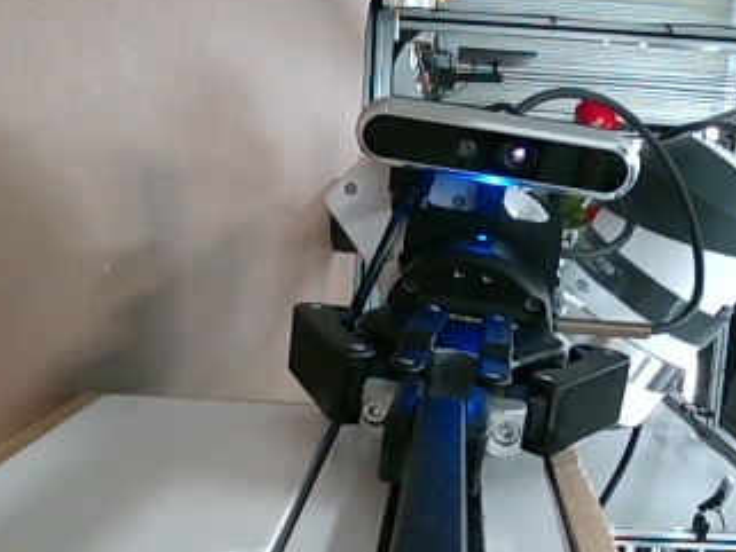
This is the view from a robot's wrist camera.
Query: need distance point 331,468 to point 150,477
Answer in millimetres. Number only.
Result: 57
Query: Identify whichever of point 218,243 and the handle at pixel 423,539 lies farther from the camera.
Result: point 218,243
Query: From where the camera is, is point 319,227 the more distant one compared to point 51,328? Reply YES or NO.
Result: YES
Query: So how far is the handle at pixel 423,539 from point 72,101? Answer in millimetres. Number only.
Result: 276
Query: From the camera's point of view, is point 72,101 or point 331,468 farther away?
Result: point 72,101
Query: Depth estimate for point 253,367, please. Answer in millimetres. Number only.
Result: 737
